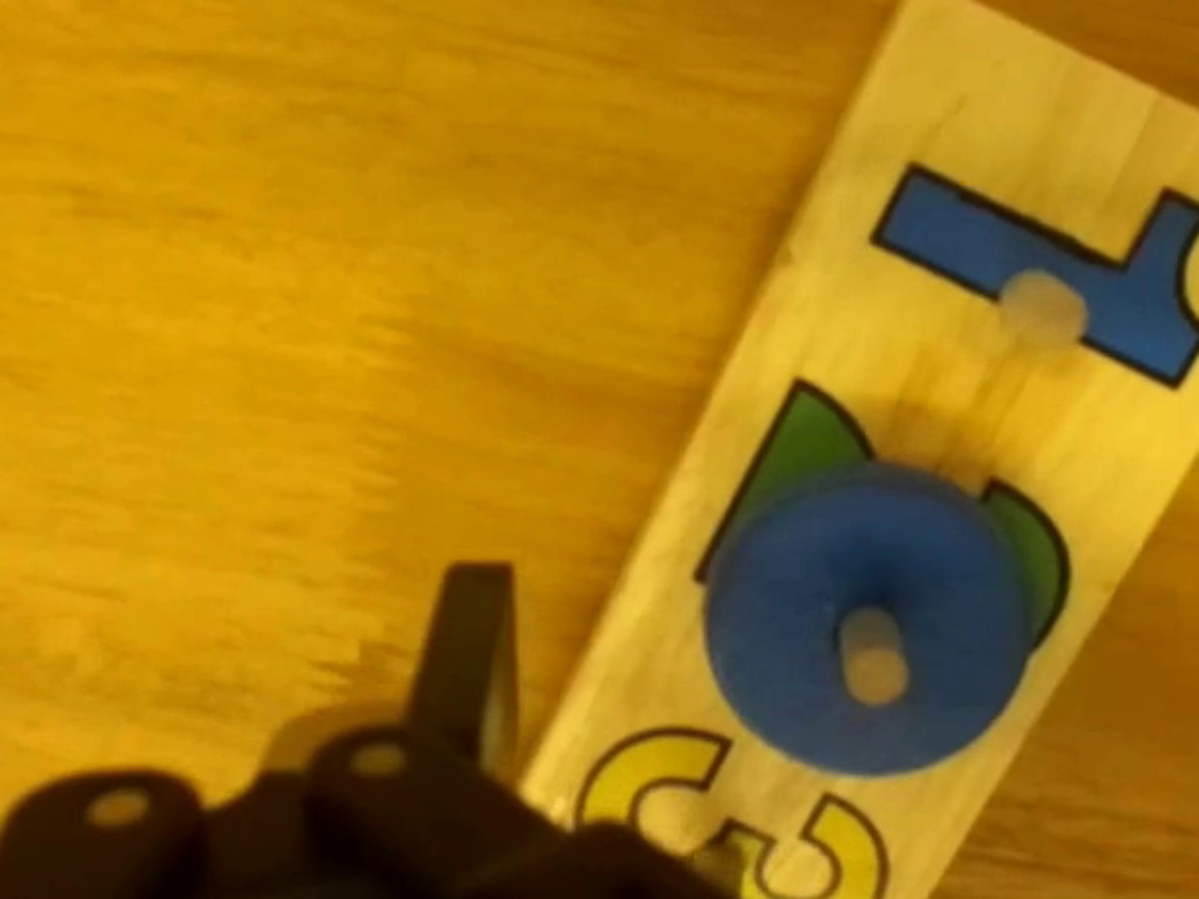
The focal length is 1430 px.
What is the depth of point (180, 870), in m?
0.101
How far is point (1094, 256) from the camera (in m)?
0.169
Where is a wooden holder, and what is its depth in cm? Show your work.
Position in the image: (962, 389)
Endpoints: (716, 380), (1117, 584)
Size in the image = √((1117 - 716)² + (584 - 380)²) = 450 px
True size ≈ 5.7 cm
Depth = focal length · true size / size in the image = 1430 · 5.7 / 450 = 18.1 cm
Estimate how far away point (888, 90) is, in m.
0.166
